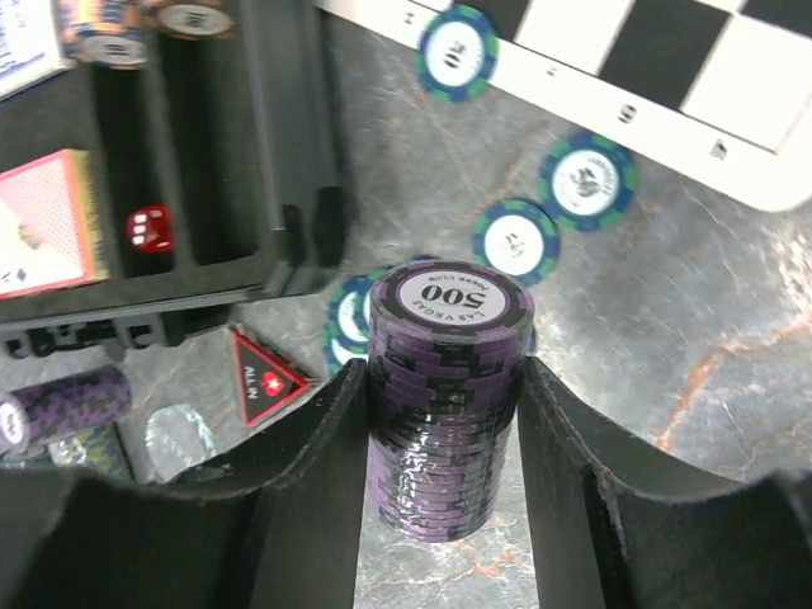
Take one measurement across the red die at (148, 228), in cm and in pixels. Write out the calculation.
Actual span ≈ 2.1 cm
Opposite edges: (144, 209), (153, 252)
Span in the image = sqrt((153 - 144)^2 + (252 - 209)^2) = 44 px
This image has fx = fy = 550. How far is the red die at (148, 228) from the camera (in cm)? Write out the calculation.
Distance from the camera = focal length * actual span / span in the image = 550 * 2.1 / 44 = 26.2 cm
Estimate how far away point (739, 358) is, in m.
0.215
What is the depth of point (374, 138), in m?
0.269
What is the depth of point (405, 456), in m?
0.135
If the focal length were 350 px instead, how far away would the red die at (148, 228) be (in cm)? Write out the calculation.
Distance from the camera = focal length * actual span / span in the image = 350 * 2.1 / 44 = 16.7 cm
